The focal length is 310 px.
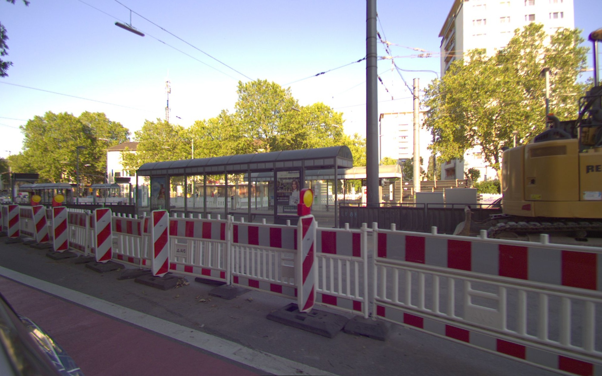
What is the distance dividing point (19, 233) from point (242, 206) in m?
19.5

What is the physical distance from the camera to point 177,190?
15.3 metres

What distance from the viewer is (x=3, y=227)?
39.4 feet

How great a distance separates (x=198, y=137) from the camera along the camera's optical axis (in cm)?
6489

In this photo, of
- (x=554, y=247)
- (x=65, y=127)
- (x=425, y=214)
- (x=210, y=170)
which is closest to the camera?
(x=554, y=247)

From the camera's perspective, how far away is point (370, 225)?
1035 centimetres

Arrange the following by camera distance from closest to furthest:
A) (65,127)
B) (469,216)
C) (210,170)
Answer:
1. (469,216)
2. (210,170)
3. (65,127)

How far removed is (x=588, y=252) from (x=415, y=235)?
4170 millimetres

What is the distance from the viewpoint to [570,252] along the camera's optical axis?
5595 mm

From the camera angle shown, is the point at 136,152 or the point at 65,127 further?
the point at 65,127

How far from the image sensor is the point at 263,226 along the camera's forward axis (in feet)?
39.9

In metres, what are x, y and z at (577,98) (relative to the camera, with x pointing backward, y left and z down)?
(-28.97, -26.05, -7.93)

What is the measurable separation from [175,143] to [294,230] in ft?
205

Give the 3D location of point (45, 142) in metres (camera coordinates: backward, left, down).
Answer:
(-77.47, 62.11, -10.69)

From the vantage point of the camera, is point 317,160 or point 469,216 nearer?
point 469,216

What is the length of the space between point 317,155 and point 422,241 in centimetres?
465

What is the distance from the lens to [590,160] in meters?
5.27

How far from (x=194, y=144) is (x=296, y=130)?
2880 cm

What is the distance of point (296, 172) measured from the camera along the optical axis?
11.8 m

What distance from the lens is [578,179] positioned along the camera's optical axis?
5373mm

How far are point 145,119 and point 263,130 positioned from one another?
33308mm

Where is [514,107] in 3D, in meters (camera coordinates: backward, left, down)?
(-28.48, -19.92, -7.08)

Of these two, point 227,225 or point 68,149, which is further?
point 68,149
